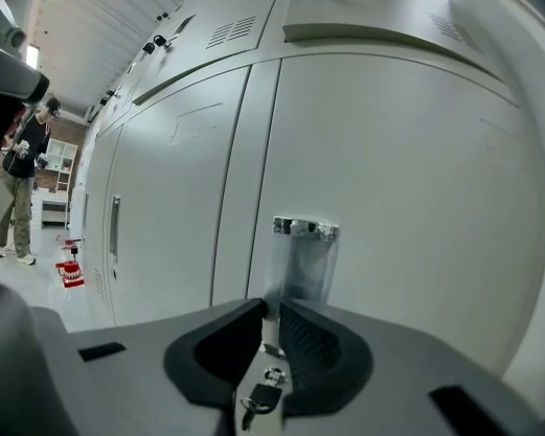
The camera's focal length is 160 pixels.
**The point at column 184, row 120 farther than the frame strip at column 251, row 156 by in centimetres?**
about 3.0 cm

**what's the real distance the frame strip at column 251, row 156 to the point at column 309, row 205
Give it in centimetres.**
about 5.6 cm

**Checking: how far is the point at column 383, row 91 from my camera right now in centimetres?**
about 8.2 cm

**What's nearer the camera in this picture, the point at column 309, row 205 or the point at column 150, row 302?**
the point at column 309, row 205

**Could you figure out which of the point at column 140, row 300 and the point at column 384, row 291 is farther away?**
the point at column 140, row 300

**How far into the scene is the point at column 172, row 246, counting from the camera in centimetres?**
about 13.6 cm

